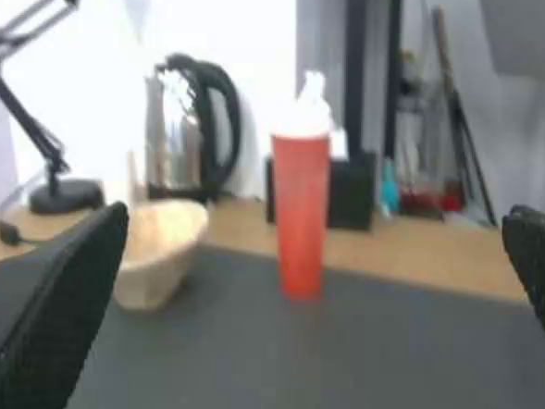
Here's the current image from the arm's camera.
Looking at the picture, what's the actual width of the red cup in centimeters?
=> Approx. 6.5 cm
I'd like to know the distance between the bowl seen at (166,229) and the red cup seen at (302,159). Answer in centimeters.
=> Approx. 26.1 cm
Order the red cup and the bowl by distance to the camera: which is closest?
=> The red cup
